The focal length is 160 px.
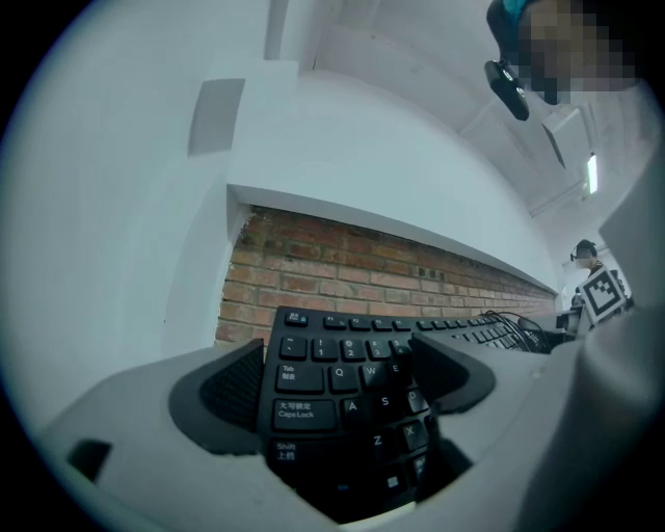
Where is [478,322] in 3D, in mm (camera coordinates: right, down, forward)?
(147, 61, 125)

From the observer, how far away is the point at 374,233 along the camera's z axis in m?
0.611

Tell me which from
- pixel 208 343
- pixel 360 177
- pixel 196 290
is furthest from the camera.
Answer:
pixel 360 177

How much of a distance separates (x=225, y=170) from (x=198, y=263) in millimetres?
253

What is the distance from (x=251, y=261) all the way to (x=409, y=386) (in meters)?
0.497

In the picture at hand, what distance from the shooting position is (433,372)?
0.064 meters

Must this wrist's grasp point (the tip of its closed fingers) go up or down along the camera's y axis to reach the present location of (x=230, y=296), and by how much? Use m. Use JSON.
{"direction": "down", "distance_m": 0.042}

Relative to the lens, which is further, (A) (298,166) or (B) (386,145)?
(B) (386,145)

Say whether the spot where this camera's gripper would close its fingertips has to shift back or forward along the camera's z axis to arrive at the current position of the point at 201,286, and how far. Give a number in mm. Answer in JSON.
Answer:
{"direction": "forward", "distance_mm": 200}

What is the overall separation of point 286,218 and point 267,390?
0.537 metres

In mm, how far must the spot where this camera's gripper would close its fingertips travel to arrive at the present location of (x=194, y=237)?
374

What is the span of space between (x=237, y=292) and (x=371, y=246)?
48.3 centimetres

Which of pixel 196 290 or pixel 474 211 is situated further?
pixel 474 211

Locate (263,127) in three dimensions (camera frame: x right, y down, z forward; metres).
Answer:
(-0.240, -0.449, 0.389)

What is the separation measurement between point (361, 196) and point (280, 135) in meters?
0.342

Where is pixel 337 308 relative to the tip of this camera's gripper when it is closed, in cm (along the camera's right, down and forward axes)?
(-0.7, 8.5, 37.5)

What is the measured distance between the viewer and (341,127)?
0.490 metres

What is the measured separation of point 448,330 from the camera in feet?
0.376

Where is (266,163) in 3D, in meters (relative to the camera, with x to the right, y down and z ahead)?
(-0.204, -0.292, 0.388)

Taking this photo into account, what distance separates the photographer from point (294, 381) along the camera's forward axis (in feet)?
0.229

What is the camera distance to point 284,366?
75 mm

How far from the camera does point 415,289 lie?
1.919 feet

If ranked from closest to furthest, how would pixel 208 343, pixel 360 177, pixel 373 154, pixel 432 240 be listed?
pixel 208 343 → pixel 360 177 → pixel 373 154 → pixel 432 240

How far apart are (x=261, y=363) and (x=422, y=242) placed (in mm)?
666

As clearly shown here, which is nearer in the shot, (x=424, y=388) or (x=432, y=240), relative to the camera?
(x=424, y=388)

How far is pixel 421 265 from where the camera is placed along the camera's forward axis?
63.1cm

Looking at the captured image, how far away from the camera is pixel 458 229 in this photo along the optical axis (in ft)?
1.857
